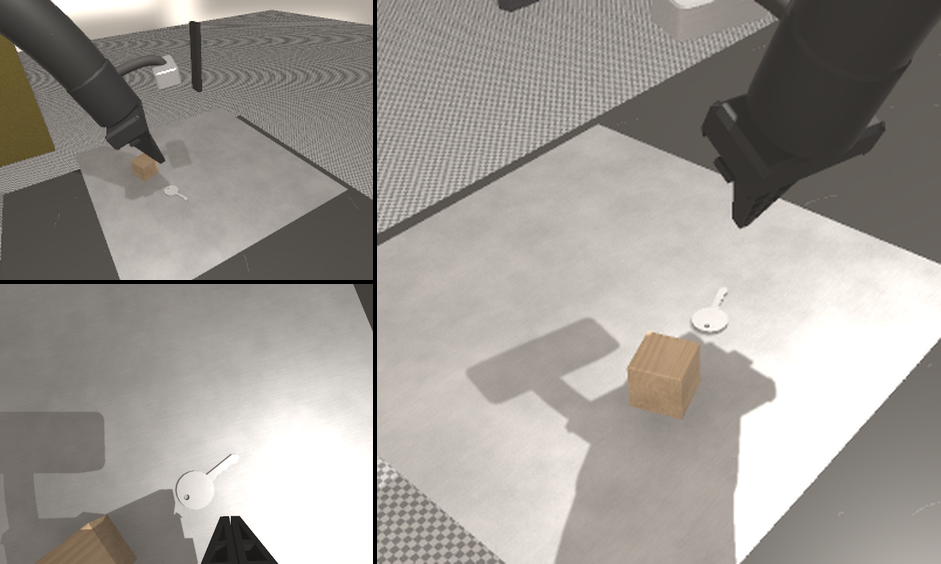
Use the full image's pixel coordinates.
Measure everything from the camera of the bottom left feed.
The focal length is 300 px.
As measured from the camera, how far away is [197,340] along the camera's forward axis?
0.776ft

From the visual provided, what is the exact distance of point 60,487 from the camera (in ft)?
0.739

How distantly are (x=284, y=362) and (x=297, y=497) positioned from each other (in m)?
0.101

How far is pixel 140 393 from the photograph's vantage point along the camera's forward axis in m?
0.233

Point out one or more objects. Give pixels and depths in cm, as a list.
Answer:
- key (201,485): 21.5 cm
- cube (92,546): 18.1 cm

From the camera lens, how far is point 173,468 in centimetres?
22.2

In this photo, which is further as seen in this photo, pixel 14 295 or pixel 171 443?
pixel 14 295

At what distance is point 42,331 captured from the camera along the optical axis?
0.246m

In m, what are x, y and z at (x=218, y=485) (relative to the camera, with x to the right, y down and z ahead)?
(0.023, 0.045, 0.218)

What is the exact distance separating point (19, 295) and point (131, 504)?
189mm

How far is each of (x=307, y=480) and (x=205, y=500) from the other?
0.250 feet

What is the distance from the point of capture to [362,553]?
0.669ft

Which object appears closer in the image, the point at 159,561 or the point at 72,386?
the point at 159,561

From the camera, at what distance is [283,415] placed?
22.3 centimetres

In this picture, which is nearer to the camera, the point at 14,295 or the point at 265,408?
the point at 265,408

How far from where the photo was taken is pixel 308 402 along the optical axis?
22.3 centimetres

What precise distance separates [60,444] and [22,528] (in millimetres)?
64

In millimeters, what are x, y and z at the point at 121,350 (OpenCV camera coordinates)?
(-51, -57, 239)
